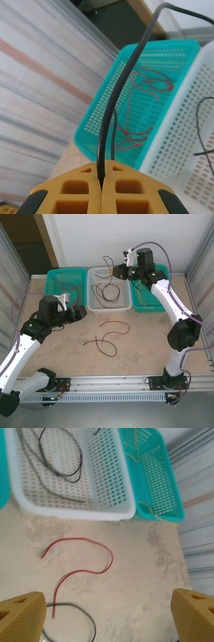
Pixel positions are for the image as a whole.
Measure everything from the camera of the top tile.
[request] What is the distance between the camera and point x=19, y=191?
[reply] 0.741 m.
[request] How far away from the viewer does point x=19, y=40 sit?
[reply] 0.597 m.
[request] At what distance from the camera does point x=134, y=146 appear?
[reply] 0.497 m.
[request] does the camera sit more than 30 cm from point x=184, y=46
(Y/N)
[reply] Y.
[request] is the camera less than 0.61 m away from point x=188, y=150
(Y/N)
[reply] Y.
